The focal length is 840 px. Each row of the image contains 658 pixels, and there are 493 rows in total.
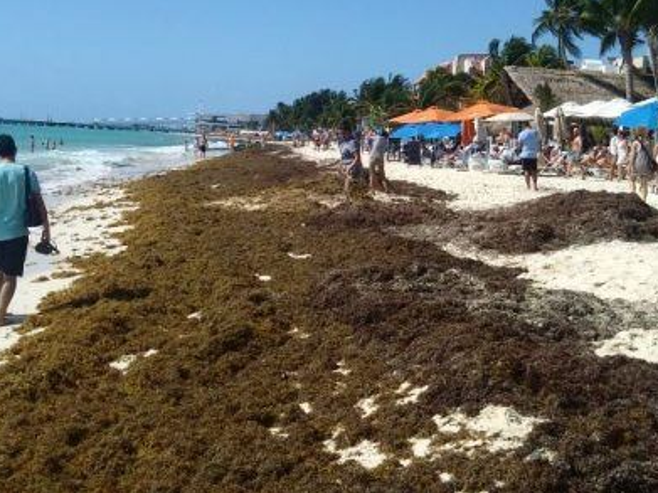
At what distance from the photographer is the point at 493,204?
16.4 metres

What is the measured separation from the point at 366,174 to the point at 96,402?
1422 cm

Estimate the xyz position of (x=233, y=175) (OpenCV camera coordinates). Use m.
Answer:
(-3.73, -2.75, 32.25)

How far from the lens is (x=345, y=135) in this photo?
66.1 ft

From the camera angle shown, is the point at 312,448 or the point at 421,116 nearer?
the point at 312,448

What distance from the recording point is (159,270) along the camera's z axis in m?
10.1

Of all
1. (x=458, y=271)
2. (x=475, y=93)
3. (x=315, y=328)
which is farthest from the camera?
(x=475, y=93)

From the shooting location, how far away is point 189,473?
454cm

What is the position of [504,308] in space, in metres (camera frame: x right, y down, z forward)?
(1.42, 0.50, 6.96)

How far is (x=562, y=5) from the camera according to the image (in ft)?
176

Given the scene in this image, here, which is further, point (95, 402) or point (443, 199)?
point (443, 199)

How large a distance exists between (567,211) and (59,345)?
7459 mm

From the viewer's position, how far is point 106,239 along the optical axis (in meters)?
14.9

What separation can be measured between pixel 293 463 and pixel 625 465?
65.0 inches

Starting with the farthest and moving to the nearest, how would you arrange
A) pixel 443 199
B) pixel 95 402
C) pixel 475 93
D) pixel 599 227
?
pixel 475 93
pixel 443 199
pixel 599 227
pixel 95 402

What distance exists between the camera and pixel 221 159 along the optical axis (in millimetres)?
51480

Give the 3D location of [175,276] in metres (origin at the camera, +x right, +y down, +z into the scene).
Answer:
(-1.77, 0.35, 9.64)

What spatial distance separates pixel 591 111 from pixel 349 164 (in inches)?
485

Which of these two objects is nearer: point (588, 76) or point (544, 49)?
point (588, 76)

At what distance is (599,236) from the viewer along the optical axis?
33.6 feet

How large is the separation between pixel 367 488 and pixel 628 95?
108 feet

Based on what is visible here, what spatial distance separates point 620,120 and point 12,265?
1997cm

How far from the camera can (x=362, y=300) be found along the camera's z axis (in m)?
7.13
